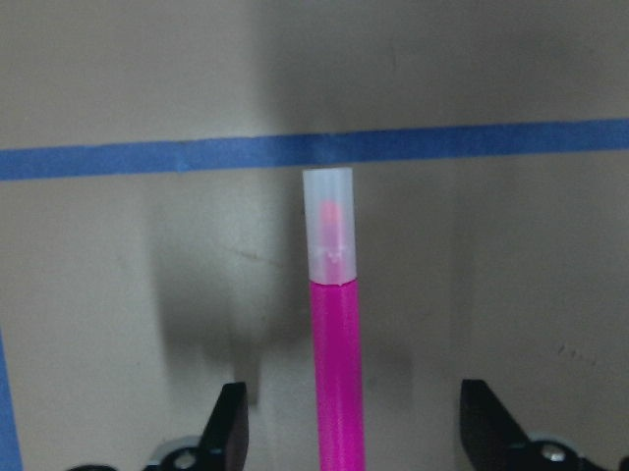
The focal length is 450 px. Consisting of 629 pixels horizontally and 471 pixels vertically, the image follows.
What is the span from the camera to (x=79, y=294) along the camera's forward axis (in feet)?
0.526

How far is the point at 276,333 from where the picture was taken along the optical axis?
16.5 centimetres

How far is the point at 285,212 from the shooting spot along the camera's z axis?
0.157 m

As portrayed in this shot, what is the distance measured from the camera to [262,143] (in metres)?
0.151

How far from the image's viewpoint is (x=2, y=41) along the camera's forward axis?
14.2 centimetres

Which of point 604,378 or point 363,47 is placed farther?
point 604,378

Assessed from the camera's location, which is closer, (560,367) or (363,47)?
(363,47)

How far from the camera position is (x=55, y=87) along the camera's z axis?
5.71 inches

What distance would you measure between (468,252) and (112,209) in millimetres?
124

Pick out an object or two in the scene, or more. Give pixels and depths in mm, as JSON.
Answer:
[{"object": "pen", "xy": [335, 335], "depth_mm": 150}]

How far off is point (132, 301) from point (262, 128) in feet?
0.253

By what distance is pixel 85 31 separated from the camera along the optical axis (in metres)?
0.143

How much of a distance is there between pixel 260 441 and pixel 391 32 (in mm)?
151

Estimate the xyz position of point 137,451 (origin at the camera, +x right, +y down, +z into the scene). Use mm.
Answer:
(-68, 81, 169)

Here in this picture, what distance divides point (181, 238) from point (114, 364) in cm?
5.3

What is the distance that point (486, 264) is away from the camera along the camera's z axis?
16.0cm

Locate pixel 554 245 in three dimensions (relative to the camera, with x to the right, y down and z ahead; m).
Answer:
(0.082, 0.004, 0.158)

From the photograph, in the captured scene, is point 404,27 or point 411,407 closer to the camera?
point 404,27
